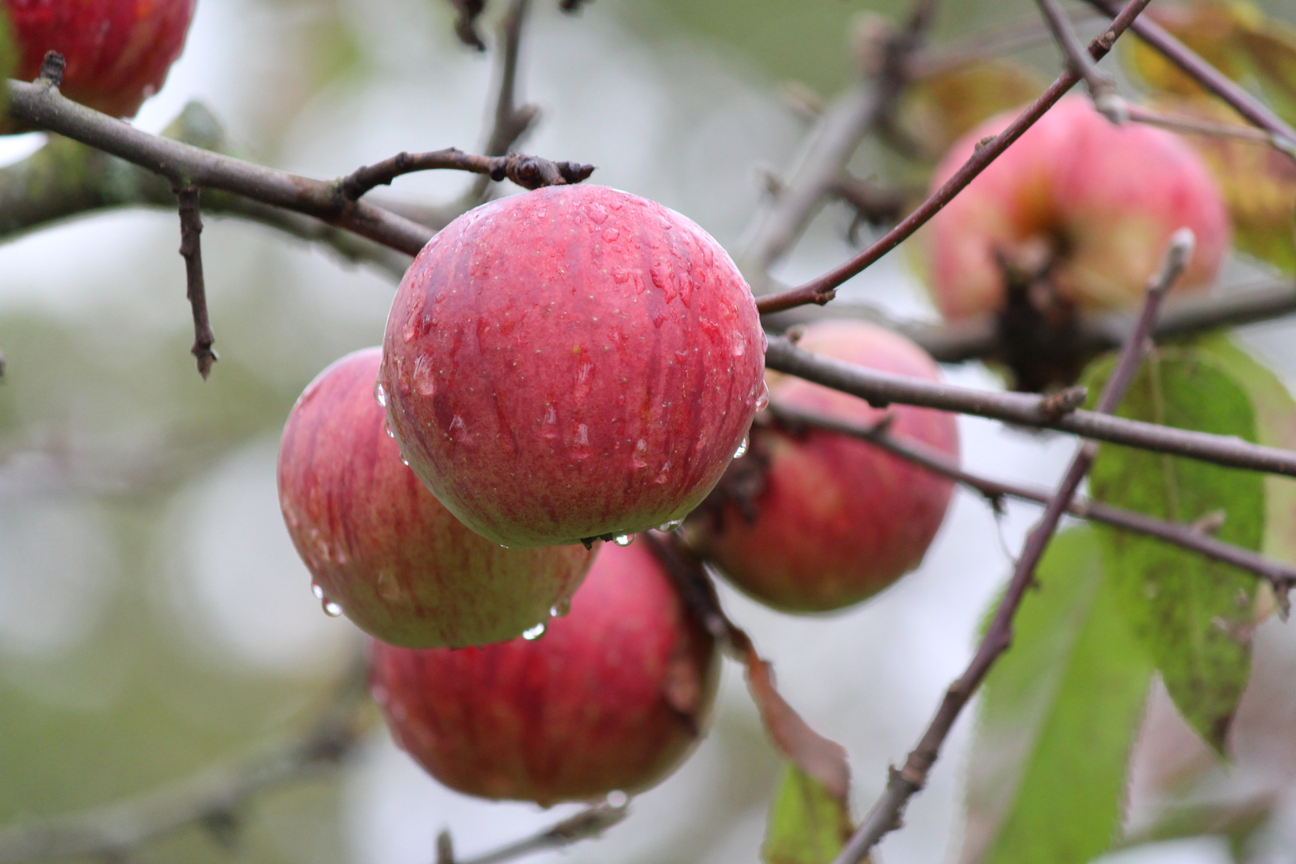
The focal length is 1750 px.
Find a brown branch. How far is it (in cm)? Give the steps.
Position in the image: (466, 162)
Edge pixels: (341, 180), (593, 167)
Size in the image = √((593 - 341)² + (180 - 167)²) = 252 px
Actual size ≈ 4.3 cm
Depth = focal length · actual size / size in the image = 1750 · 4.3 / 252 = 29.9 cm
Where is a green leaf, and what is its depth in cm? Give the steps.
Position in the image: (1166, 574)
Edge pixels: (1170, 353), (1217, 749)
Size in the image = √((1217 - 1170)² + (749 - 353)²) = 399 px
Actual size ≈ 9.8 cm
Depth = focal length · actual size / size in the image = 1750 · 9.8 / 399 = 43.0 cm
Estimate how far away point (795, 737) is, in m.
0.417
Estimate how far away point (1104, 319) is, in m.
0.557
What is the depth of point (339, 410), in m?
0.345
